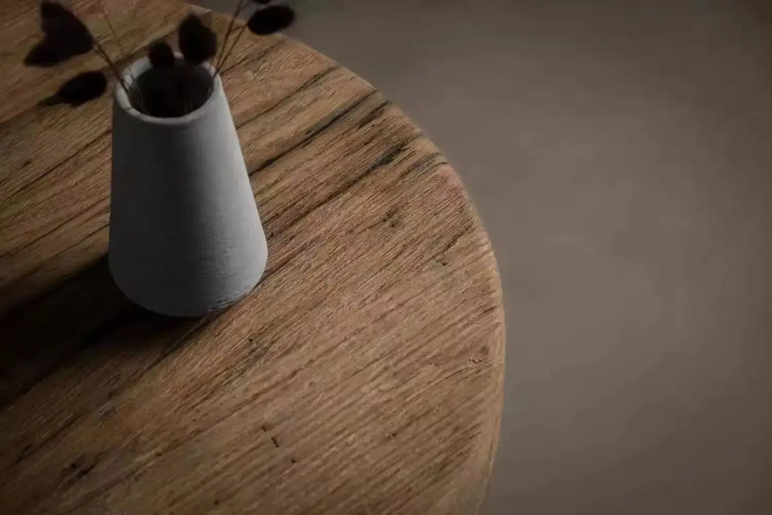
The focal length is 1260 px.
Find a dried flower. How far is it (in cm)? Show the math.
Position in the image: (79, 89)
Edge pixels: (38, 104), (106, 79)
Apparent size = sqrt((106 - 38)^2 + (104 - 79)^2) = 72 px
Actual size ≈ 5.5 cm
Distance from the camera = focal length * actual size / apparent size = 1260 * 5.5 / 72 = 96.2 cm
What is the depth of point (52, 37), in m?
0.88
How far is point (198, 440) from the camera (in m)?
1.01
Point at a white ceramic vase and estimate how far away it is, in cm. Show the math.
Position in the image: (182, 208)
Edge pixels: (145, 58), (198, 315)
Apparent size = sqrt((198 - 145)^2 + (315 - 58)^2) = 262 px
Actual size ≈ 20.2 cm
Distance from the camera = focal length * actual size / apparent size = 1260 * 20.2 / 262 = 97.1 cm
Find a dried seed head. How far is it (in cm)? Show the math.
Position in the image: (196, 40)
Edge pixels: (188, 15), (203, 61)
Apparent size = sqrt((203 - 188)^2 + (61 - 15)^2) = 48 px
Actual size ≈ 3.4 cm
Distance from the camera = focal length * actual size / apparent size = 1260 * 3.4 / 48 = 89.2 cm
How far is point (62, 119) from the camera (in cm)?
118.9
